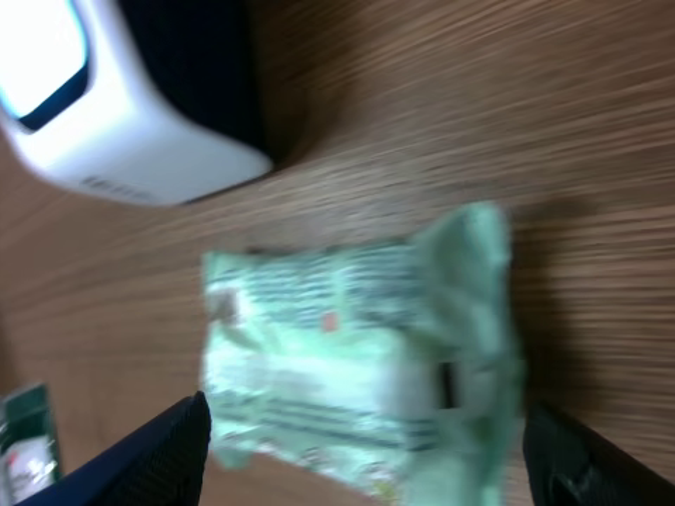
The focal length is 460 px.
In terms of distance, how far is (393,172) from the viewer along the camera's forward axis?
0.146m

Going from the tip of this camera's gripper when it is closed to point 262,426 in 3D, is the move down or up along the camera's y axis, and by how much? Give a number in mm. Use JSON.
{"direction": "down", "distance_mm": 19}

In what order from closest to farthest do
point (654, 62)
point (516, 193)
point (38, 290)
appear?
point (654, 62), point (516, 193), point (38, 290)

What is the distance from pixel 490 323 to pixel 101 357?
0.260 m

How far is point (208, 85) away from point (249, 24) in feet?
0.157

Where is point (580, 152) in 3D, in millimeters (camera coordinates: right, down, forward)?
(61, -25, 111)

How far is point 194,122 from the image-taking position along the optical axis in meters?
0.146

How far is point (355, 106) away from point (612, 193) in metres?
0.085

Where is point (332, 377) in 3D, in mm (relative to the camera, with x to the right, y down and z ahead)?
(-1, 33, 122)

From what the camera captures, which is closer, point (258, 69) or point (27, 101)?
point (27, 101)

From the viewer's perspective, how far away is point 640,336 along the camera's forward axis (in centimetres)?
10.5

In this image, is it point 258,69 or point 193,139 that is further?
point 258,69

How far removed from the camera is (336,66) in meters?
0.159

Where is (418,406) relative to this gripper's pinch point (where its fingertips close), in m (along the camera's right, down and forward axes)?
(0.013, 0.001, 0.011)

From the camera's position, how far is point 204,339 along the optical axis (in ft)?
0.715

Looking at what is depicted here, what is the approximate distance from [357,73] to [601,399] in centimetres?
12.2

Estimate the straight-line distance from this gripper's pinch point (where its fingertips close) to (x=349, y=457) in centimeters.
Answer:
2.9

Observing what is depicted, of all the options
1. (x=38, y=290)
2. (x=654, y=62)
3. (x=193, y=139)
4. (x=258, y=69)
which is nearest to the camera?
(x=654, y=62)

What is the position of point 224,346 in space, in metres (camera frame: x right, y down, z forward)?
(-0.038, 0.032, 0.158)

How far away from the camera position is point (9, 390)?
16.04 inches

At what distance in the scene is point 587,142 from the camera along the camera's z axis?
0.359 ft

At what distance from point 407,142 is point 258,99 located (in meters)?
0.070

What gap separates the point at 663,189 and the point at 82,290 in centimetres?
31.4

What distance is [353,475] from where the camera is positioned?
0.118 meters

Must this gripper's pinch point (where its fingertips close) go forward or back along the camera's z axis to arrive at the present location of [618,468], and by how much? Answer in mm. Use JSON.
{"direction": "back", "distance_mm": 33}

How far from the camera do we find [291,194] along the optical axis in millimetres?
176

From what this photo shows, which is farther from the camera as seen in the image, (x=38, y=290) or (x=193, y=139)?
(x=38, y=290)
